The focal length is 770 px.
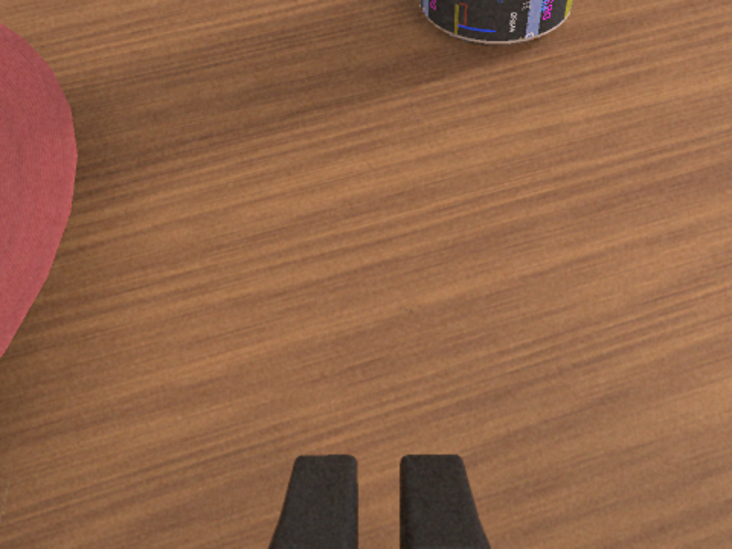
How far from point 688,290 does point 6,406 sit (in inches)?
6.62

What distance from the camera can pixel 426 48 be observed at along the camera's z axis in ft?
0.854

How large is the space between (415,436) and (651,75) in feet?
0.482

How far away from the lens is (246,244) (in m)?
0.210

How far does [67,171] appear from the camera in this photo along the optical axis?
19.7 cm

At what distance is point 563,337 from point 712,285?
0.042 metres

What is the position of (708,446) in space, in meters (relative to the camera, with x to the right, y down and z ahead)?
(0.074, 0.037, 0.167)

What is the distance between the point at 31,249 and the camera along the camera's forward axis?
0.185m

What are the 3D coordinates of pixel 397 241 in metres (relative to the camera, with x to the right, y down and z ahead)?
(0.008, -0.009, 0.208)

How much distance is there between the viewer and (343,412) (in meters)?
0.177

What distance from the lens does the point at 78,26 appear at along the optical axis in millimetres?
279

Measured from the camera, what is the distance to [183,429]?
0.177m

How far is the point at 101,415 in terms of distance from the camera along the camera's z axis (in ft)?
0.592

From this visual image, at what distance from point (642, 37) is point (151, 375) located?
0.628 feet

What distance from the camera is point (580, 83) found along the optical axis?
0.245m

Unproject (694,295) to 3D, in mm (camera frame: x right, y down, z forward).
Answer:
(82, 5, 192)

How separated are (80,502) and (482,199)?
0.418ft
